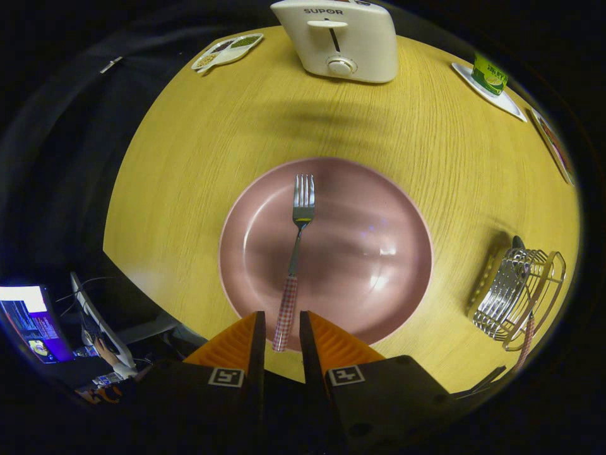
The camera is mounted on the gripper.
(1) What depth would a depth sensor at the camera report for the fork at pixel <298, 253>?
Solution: I'd say 20 centimetres.
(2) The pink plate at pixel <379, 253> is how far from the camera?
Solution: Estimated at 18 centimetres.
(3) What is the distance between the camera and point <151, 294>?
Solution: Roughly 27 centimetres.
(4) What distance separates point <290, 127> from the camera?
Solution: Somewhere near 22 centimetres.
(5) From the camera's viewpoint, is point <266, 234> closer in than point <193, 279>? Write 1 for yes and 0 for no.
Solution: 1
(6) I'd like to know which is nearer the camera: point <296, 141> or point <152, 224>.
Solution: That would be point <296, 141>.
